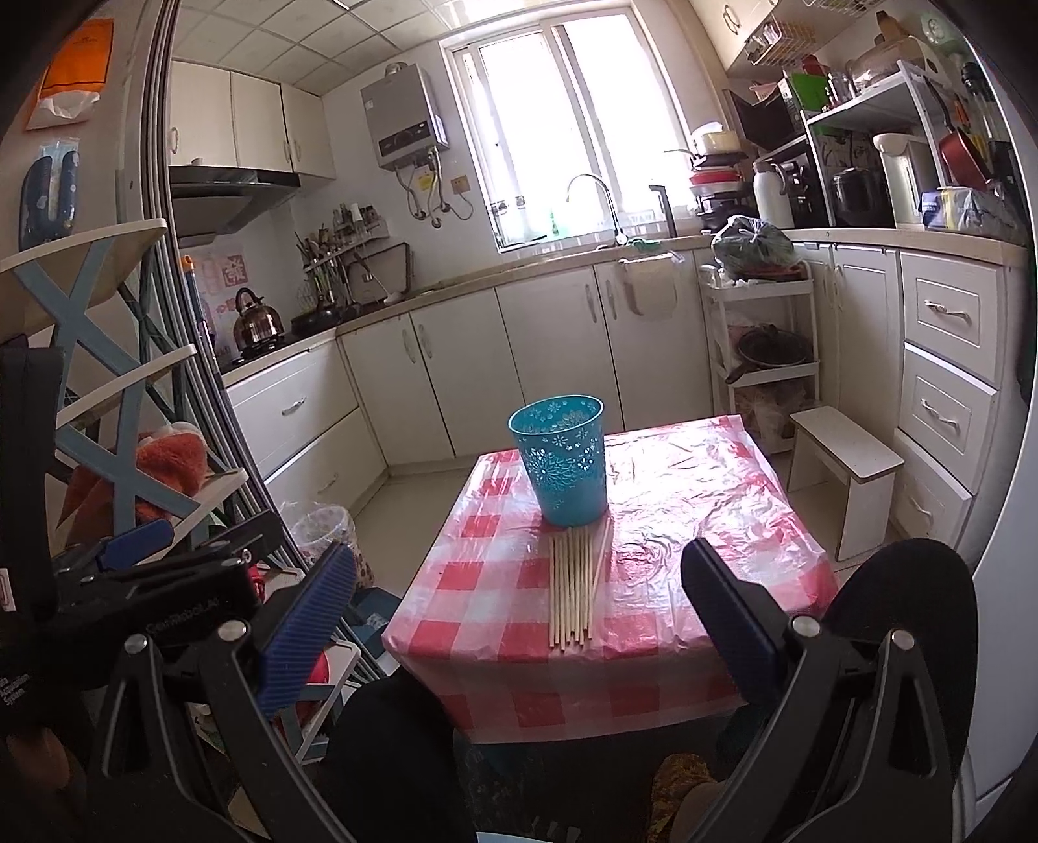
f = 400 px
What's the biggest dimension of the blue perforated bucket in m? 0.194 meters
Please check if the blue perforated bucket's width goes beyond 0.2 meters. No
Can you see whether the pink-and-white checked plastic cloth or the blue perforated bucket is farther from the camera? The blue perforated bucket
